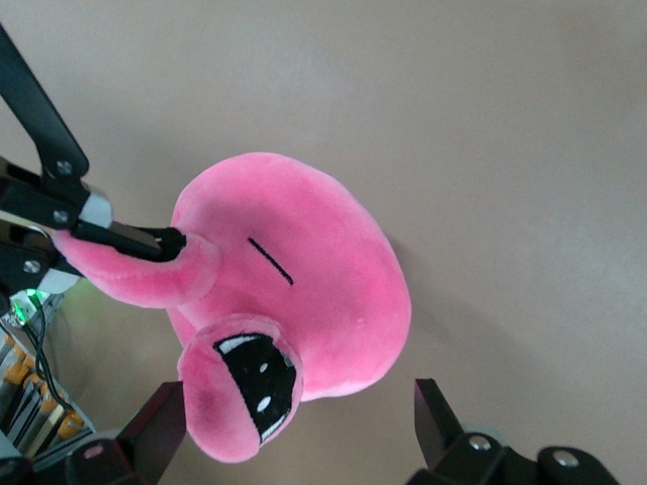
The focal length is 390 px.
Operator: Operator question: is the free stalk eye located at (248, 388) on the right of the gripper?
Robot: nope
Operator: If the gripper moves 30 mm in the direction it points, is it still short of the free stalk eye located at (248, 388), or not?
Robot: nope
